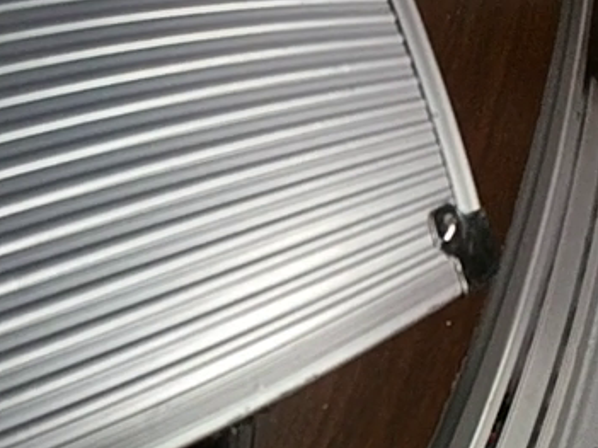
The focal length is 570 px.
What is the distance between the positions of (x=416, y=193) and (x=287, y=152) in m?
0.03

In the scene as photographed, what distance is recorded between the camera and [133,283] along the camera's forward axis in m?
0.08

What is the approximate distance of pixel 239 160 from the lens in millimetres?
89

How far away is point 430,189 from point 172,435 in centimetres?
6.8

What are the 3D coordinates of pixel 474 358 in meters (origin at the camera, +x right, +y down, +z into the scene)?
(0.069, 0.051, 0.211)

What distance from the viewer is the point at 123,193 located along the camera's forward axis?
0.253ft

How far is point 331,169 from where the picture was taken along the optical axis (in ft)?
0.33

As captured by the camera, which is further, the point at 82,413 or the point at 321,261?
the point at 321,261

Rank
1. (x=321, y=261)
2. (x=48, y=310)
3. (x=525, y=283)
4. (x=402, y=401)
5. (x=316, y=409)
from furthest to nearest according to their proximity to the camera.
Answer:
1. (x=525, y=283)
2. (x=402, y=401)
3. (x=316, y=409)
4. (x=321, y=261)
5. (x=48, y=310)

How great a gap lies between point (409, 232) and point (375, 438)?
0.10 m

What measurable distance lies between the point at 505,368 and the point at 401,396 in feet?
0.20

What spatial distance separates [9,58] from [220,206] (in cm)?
3.8

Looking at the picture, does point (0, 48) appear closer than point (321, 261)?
Yes

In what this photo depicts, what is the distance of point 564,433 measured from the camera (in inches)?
9.47

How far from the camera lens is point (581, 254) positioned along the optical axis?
27.0 cm

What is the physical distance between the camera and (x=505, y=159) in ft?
0.79

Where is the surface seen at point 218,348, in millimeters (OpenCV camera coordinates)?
(-12, 18, 83)

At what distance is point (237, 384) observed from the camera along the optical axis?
0.08 m

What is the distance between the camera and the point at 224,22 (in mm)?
91

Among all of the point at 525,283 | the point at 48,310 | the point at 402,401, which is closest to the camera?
the point at 48,310

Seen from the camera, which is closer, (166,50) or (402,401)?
(166,50)

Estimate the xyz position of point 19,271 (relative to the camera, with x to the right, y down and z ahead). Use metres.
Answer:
(-0.036, 0.006, 0.067)
